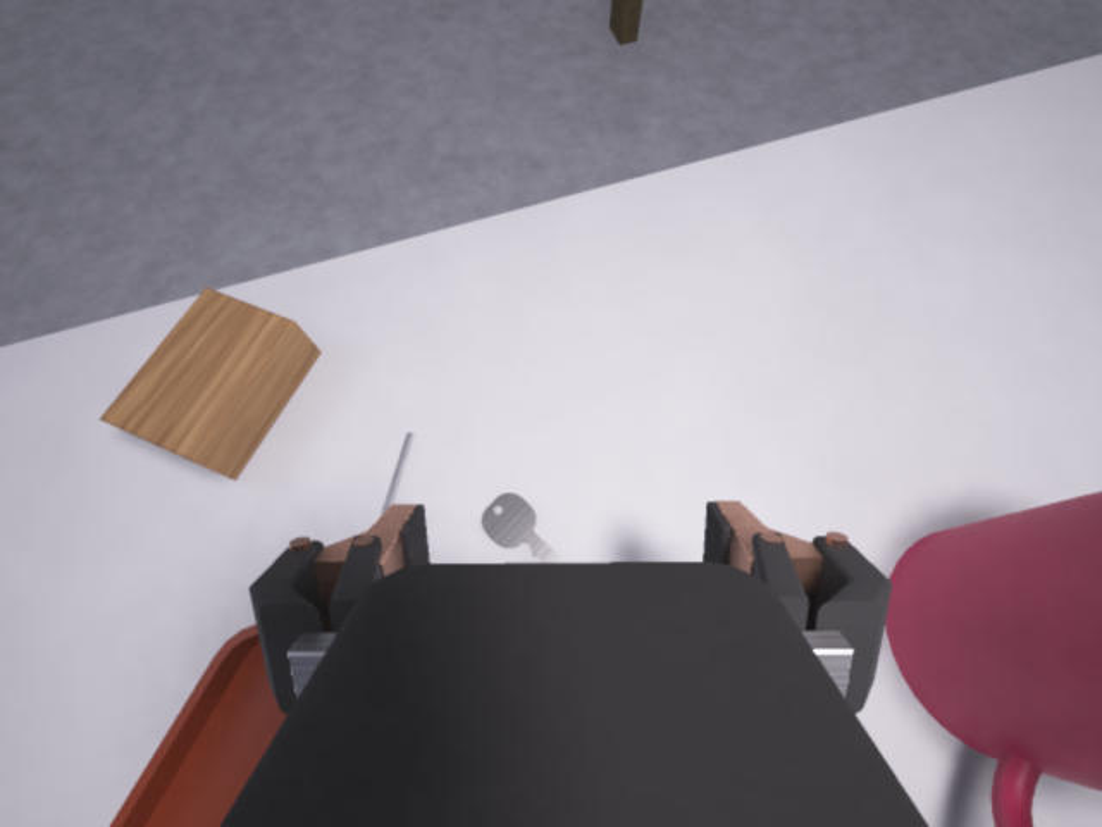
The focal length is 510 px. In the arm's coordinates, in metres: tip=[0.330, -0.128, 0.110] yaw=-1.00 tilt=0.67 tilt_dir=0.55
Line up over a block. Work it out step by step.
Block: at (216, 383)
Going straight down, the gripper lands at: (562, 565)
Error right in the picture ≈ -0.148 m
Error up in the picture ≈ 0.073 m
Picture right, in the arm's axes = (cos(yaw), sin(yaw)) = (cos(-1.00), sin(-1.00)) = (0.540, -0.841)
Picture up, in the arm's axes = (-sin(yaw), cos(yaw)) = (0.841, 0.540)
Move = error right · picture right + error up · picture up = -0.148 · (0.540, -0.841) + 0.073 · (0.841, 0.540) = (-0.019, 0.164) m
Target = tip + move = (0.330, -0.128) + (-0.019, 0.164) = (0.311, 0.036) m
Distance to move = √((-0.019)² + 0.164²) = 0.165 m
Lined up to begin with (within 0.02 m)? 0.165 ≥ 0.02, so no
